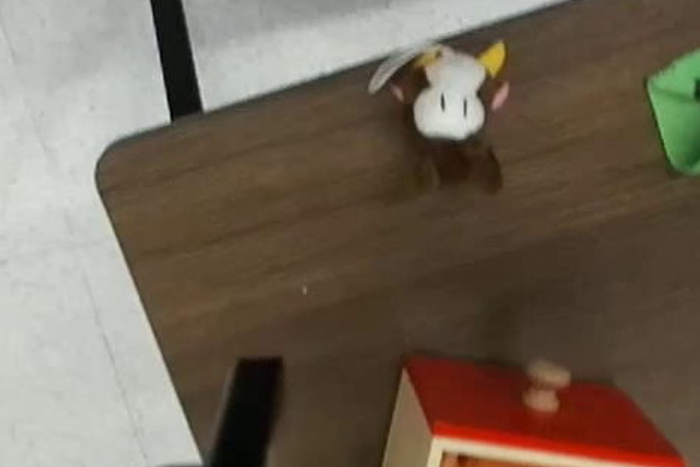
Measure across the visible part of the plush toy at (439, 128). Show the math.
Physical size ≈ 6.7 cm
Edges: (437, 44), (441, 186)
Size in the image = √((441 - 437)² + (186 - 44)²) = 142 px
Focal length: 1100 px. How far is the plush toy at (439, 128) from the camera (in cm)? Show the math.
Distance = focal length · physical size / size in the image = 1100 · 6.7 / 142 = 51.9 cm
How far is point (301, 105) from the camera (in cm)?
51.7
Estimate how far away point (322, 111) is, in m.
0.517
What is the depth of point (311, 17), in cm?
123.0
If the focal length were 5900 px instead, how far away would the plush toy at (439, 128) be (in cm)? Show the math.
Distance = focal length · physical size / size in the image = 5900 · 6.7 / 142 = 278.4 cm
